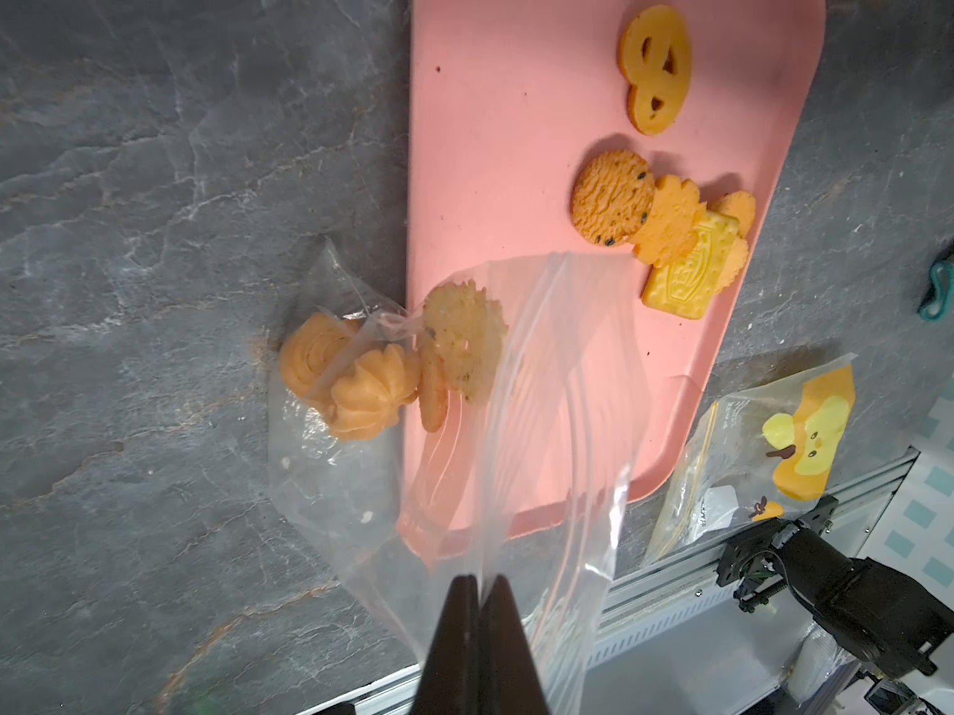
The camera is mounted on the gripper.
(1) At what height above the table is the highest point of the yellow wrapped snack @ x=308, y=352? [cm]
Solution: approximately 2.4 cm
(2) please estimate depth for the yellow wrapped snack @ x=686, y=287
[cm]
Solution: approximately 24.1 cm
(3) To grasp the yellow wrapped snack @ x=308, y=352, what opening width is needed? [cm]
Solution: approximately 2.0 cm
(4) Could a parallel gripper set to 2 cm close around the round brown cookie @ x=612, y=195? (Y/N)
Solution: N
